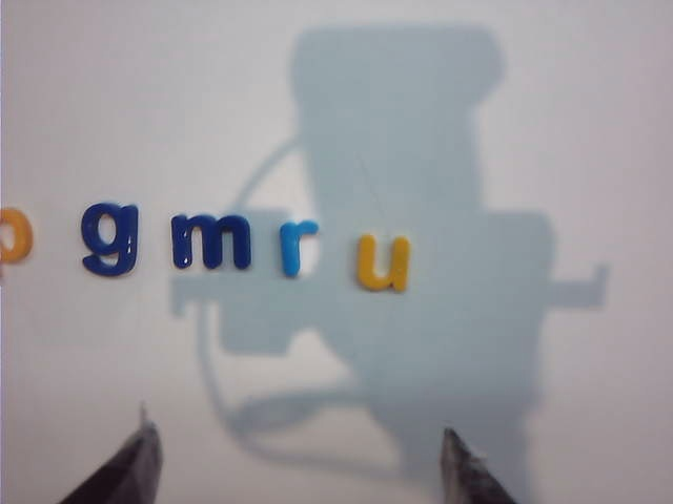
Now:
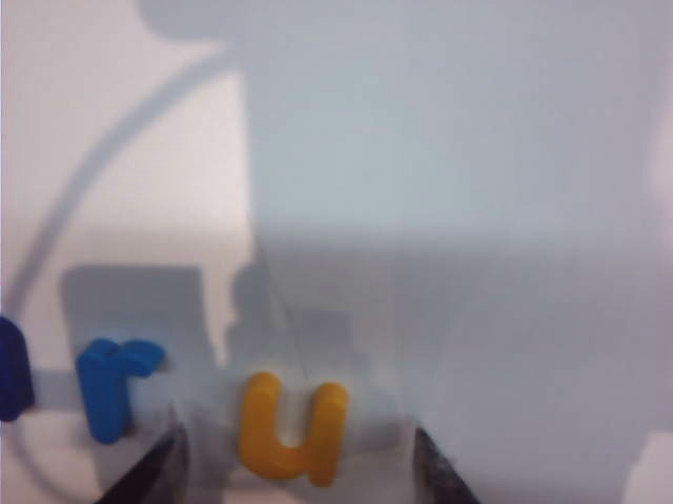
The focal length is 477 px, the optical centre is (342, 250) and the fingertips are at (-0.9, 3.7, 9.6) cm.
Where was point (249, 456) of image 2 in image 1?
[362, 275]
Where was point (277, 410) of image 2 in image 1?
[374, 254]
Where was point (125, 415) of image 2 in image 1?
[299, 261]
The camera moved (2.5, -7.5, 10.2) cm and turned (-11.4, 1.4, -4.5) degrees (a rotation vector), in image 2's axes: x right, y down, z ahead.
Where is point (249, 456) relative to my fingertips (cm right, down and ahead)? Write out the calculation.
Same point in image 1: (362, 275)
Lens distortion: small
Without the rotation = (362, 275) rotated by (11.4, -1.4, 4.5) degrees = (352, 181)
Disparity in y = 181 - 456 = -275 px
Pixels from centre = 181 - 250 = -69 px
Depth = (focal length * move down - pixels from centre * move ahead) / disparity = (477 * (-7.5) - (-69) * 10.2) / (-275) = (-3577.5 - (-703.8)) / (-275) = -2873.7 / (-275) = 10.4 cm
Right of the camera = (x - centre x) * depth / focal length = (249 - 342) * 10.4 / 477 = -2.0 cm
Down from the camera = (y - centre y) * depth / focal length = (456 - 250) * 10.4 / 477 = 4.5 cm
Offset = (right, down, depth) - fingertips = (-2.0, 4.5, 10.4) - (-0.9, 3.7, 9.6) = (-1.1, 0.8, 0.8) cm
Between the fingers? maybe
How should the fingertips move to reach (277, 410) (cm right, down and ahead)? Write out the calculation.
Same point in image 1: (374, 254)
Lens distortion: small
Without the rotation = (374, 254) rotated by (11.4, -1.4, 4.5) degrees = (366, 160)
Disparity in y = 160 - 410 = -250 px
Pixels from centre = 160 - 250 = -90 px
Depth = (focal length * move down - pixels from centre * move ahead) / disparity = (477 * (-7.5) - (-90) * 10.2) / (-250) = (-3577.5 - (-918)) / (-250) = -2659.5 / (-250) = 10.6 cm
Right of the camera = (x - centre x) * depth / focal length = (277 - 342) * 10.6 / 477 = -1.4 cm
Down from the camera = (y - centre y) * depth / focal length = (410 - 250) * 10.6 / 477 = 3.6 cm
Offset = (right, down, depth) - fingertips = (-1.4, 3.6, 10.6) - (-0.9, 3.7, 9.6) = (-0.5, -0.1, 1.0) cm
Between the fingers? maybe
